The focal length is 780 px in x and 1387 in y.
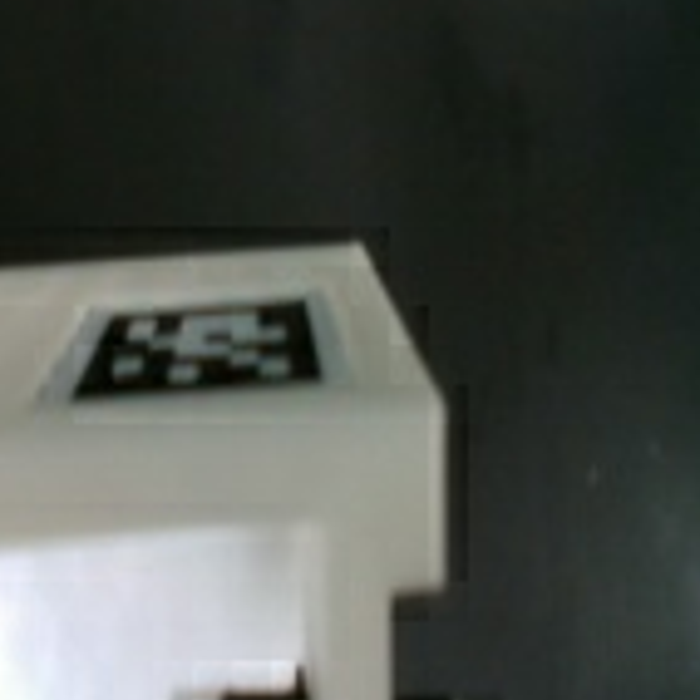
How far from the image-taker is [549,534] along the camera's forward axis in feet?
0.493

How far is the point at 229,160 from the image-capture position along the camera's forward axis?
0.131 metres

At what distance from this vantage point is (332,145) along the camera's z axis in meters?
0.134

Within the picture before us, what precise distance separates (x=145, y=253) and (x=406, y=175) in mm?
46

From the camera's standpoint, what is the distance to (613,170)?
0.474 ft

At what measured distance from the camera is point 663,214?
0.147 m

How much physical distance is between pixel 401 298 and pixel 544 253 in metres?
0.026

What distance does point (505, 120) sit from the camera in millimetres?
140

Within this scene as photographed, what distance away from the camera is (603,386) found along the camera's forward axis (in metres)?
0.149

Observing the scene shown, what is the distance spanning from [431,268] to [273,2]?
0.038m

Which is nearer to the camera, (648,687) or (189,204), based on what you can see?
(189,204)

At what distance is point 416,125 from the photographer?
5.38 inches

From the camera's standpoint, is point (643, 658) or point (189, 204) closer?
point (189, 204)

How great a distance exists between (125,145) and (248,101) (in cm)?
2.1

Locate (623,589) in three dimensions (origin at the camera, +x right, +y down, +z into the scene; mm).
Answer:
(52, 26, 154)

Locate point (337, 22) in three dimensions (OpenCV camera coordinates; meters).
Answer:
(-0.002, -0.031, 0.132)

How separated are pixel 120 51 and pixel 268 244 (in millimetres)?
31

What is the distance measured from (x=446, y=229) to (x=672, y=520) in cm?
5.5

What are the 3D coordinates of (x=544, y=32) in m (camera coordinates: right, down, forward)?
(0.034, -0.031, 0.139)

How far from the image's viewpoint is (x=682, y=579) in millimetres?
157
